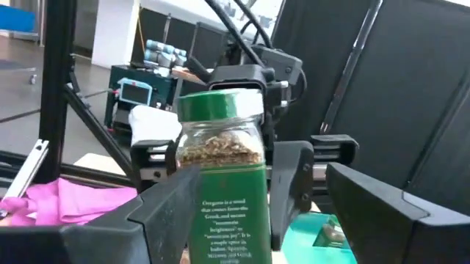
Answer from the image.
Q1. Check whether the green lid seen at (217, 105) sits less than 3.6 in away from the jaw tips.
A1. yes

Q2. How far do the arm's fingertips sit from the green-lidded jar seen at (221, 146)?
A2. About 0.8 in from the green-lidded jar seen at (221, 146).

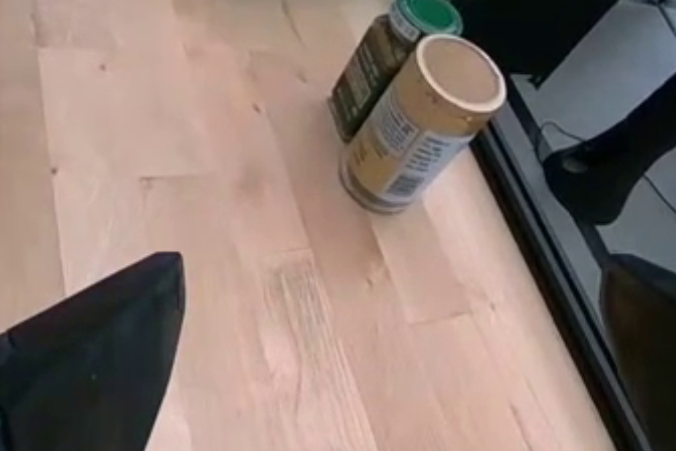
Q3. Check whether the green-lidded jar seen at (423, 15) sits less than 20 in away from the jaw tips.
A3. yes

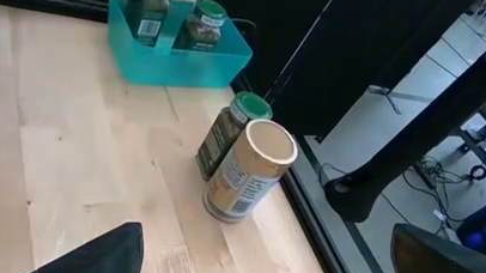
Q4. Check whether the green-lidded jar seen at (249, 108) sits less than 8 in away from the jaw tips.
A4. no

